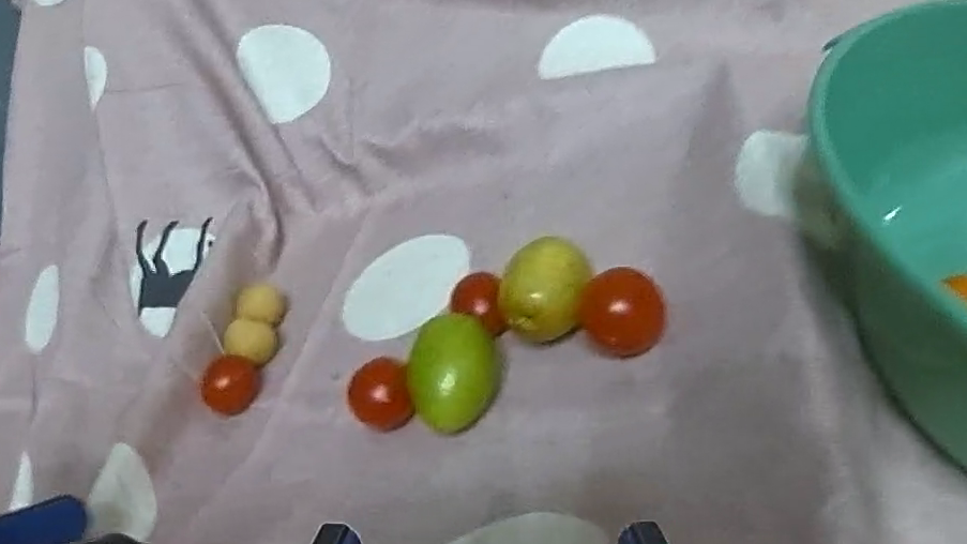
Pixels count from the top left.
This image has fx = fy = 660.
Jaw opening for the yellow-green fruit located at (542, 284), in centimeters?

I'd say 3.0 centimeters.

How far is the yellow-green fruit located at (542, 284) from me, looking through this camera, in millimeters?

Around 239 millimeters.

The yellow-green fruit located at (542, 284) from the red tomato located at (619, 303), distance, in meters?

The distance is about 0.030 meters.

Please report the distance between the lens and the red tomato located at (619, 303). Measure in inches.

Depth: 8.9 inches.

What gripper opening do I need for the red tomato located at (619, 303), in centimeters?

3.2 centimeters wide.

